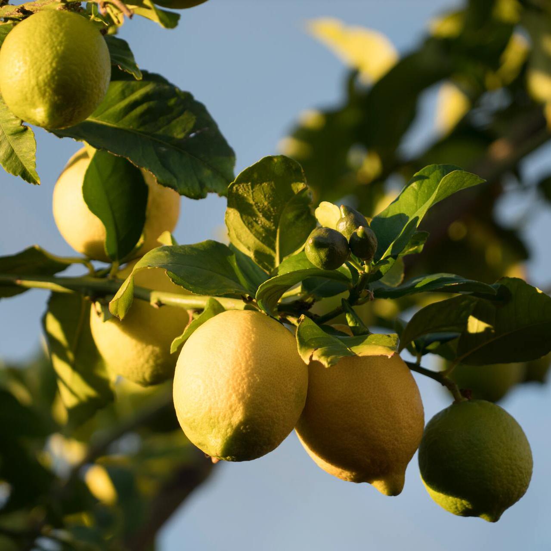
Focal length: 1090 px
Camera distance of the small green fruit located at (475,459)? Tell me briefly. 53.7 centimetres from the camera.
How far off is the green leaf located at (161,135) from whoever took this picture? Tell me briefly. Roughly 61.3 centimetres.
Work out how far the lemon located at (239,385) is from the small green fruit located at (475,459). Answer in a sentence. It comes to 12.9 centimetres.
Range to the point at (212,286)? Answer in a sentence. The depth is 53.7 centimetres.
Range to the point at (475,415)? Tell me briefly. Estimated at 55.3 centimetres.
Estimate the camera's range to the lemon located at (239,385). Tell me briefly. Around 49.4 centimetres.
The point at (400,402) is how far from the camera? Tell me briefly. 52.7 centimetres or so.
